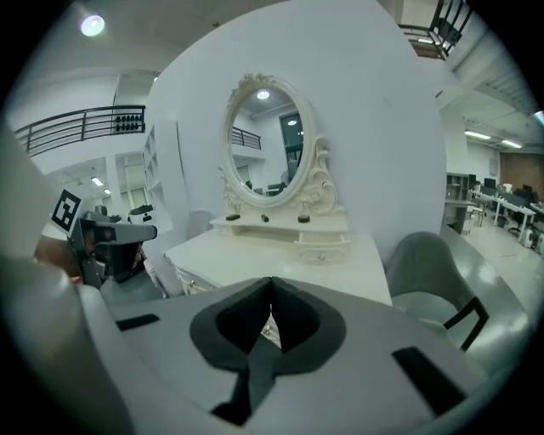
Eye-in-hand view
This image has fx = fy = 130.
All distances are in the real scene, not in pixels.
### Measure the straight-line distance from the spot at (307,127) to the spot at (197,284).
~0.800 meters.

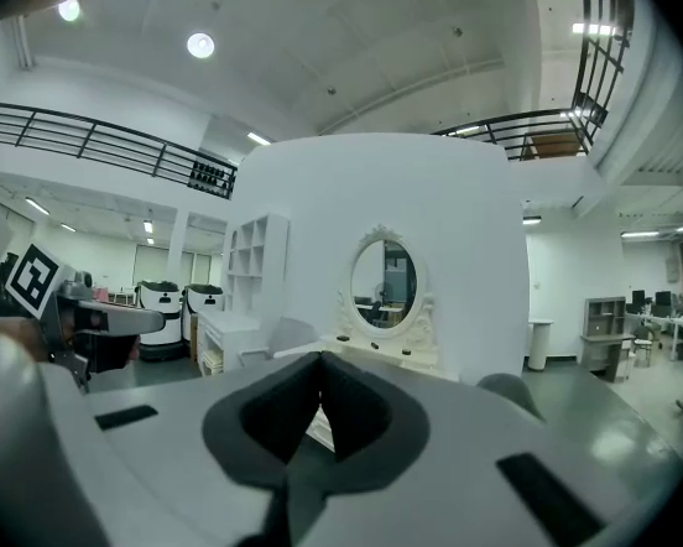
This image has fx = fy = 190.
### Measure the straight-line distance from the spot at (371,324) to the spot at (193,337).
~2.332 meters.

